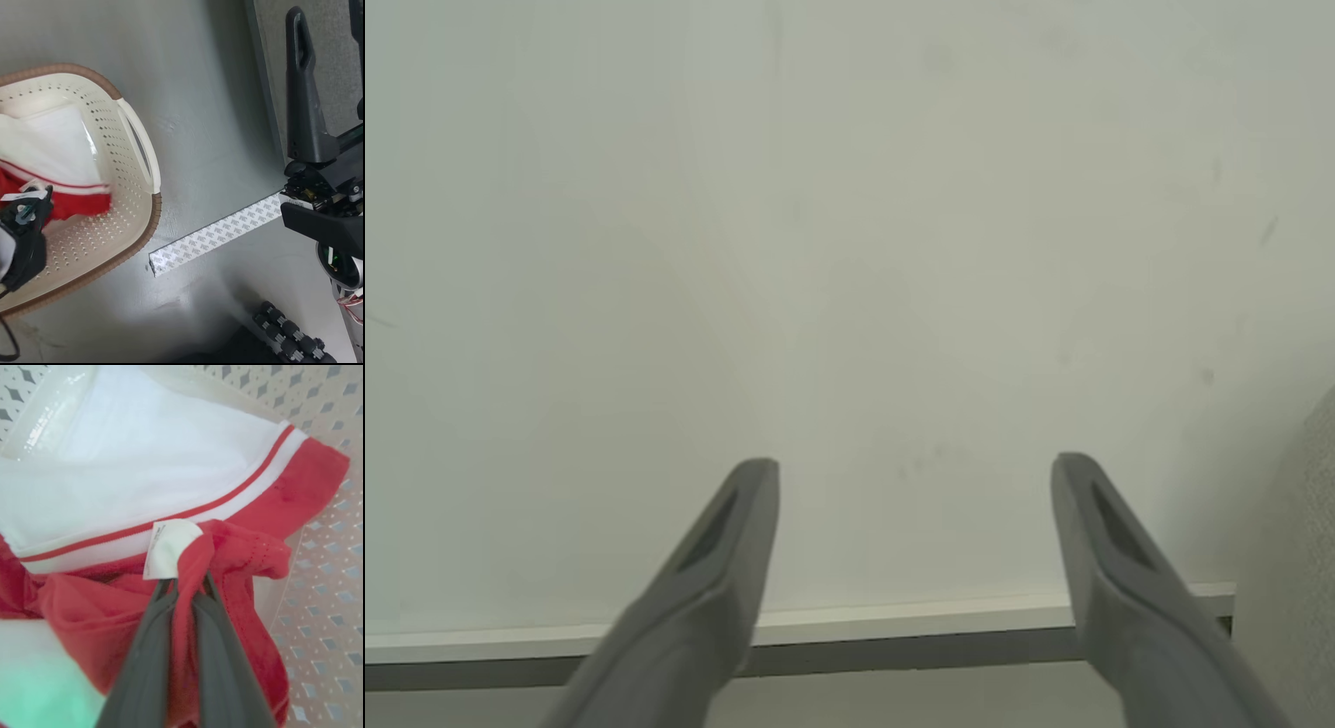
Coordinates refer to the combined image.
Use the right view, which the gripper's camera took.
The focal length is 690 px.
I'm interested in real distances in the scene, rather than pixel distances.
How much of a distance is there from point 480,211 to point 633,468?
0.19 m

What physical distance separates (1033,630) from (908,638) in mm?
104

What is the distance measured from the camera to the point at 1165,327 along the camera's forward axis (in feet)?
1.30

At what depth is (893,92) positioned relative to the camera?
36.9cm

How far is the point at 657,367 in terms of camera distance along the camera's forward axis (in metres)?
0.47

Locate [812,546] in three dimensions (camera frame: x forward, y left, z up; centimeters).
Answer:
(52.7, 2.8, -14.1)

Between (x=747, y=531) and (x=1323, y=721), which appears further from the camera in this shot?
(x=1323, y=721)

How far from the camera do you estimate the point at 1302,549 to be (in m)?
0.28

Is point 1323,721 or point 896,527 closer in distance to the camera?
point 1323,721

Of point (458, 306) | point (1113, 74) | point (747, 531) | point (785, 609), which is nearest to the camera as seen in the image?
point (747, 531)

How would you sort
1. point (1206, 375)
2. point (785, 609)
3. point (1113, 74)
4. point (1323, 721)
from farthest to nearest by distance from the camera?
point (785, 609) > point (1206, 375) > point (1113, 74) > point (1323, 721)

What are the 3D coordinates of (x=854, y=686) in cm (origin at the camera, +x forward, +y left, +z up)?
(57.8, -0.3, -27.6)

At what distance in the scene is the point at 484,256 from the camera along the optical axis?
45.5 centimetres

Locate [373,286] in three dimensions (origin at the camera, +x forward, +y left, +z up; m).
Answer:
(0.479, 0.304, 0.049)

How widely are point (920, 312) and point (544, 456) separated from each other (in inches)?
11.71

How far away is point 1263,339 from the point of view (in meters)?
0.39

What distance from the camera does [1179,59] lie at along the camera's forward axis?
1.100 ft

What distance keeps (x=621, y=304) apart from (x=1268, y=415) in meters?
0.42

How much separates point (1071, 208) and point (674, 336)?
10.11 inches

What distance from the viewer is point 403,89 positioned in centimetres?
41.5

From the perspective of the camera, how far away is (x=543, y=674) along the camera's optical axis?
64.7 centimetres

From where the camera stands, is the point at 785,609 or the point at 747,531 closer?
the point at 747,531

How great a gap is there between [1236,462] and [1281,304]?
0.375 feet
